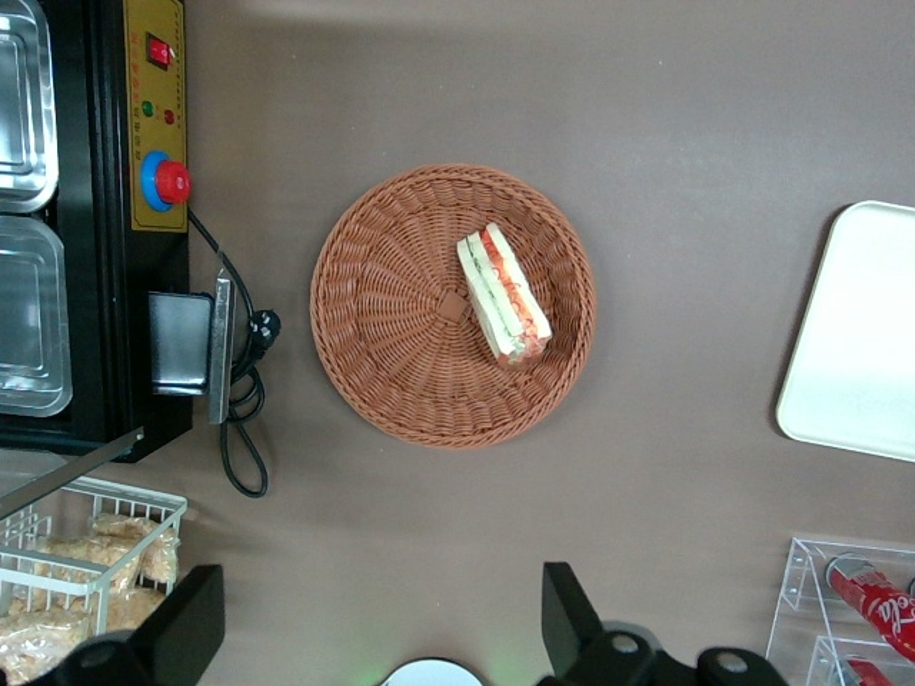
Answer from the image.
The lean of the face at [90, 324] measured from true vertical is 86°.
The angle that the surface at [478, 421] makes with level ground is 42°.
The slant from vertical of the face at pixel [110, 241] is 34°.
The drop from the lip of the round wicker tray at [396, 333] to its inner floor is 42 mm.
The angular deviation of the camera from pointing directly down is 10°.
